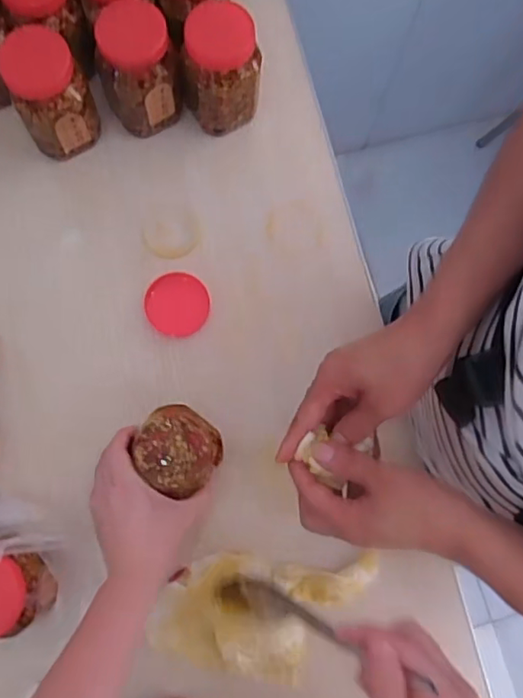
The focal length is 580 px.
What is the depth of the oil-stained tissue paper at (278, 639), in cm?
58.6
